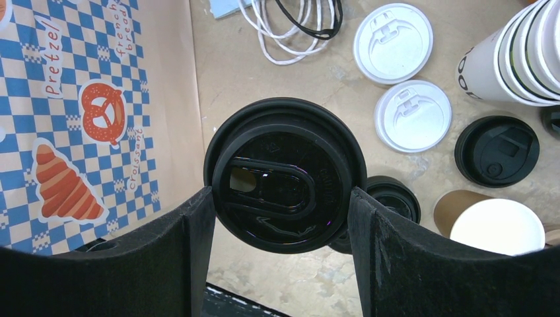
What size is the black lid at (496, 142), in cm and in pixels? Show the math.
Actual size: about 8.6 cm
Opposite edges: (496, 115), (496, 187)
Apparent size = 187 - 115 = 72 px
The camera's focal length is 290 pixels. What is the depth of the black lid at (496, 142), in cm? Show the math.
Depth = focal length * actual size / apparent size = 290 * 8.6 / 72 = 34.6 cm
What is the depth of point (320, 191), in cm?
14.2
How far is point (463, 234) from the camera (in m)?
0.292
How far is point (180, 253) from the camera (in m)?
0.092
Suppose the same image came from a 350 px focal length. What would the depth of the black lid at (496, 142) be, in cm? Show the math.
Depth = focal length * actual size / apparent size = 350 * 8.6 / 72 = 41.8 cm
